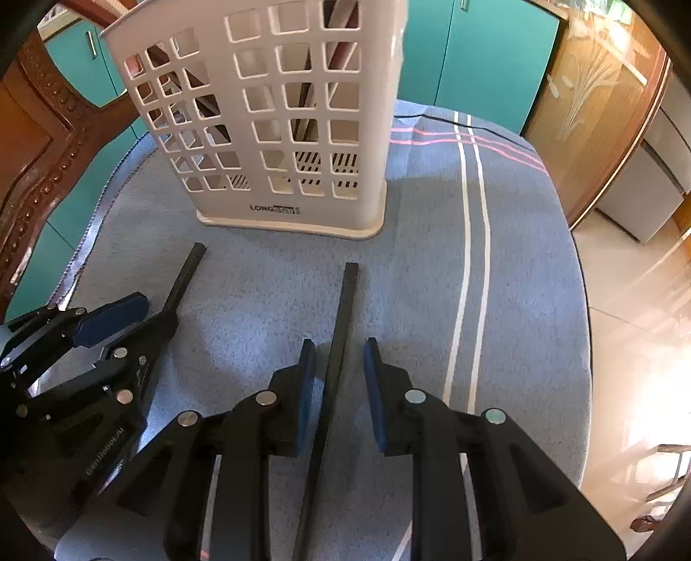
Prompt: Any idea how far the spot at pixel (313,370) is from the spot at pixel (458,473), in millimetres? A rough figure will do. Don't use digits.
Response: seventy-four millimetres

Prompt: Which one is closer to the lens, the spot at pixel (313,370) or the spot at pixel (266,257), in this image?
Response: the spot at pixel (313,370)

Prompt: Give the depth of the spot at pixel (388,465) relative to the camera. (Unit: millimetres) A rough figure will do. Don't use digits.
Response: one hundred millimetres

Prompt: Find the distance between the spot at pixel (419,373) and the camera. (Unit: millimetres) A rough figure will do. Don't use digits.
Response: one hundred twenty-two millimetres

Prompt: What margin of depth does the spot at pixel (360,275) have over the spot at pixel (458,473), in millimetres? A rough figure will do. Don't use digits.
Response: one hundred two millimetres

Prompt: What's the spatial distance between the spot at pixel (388,465) and the spot at pixel (360,275), in millimetres? A rough figure will do. Don't use digits.
Response: one hundred two millimetres

Prompt: How far does the camera sit from the spot at pixel (252,435), in millimetres? A rough figure will do. Don't use digits.
Response: sixty-one millimetres

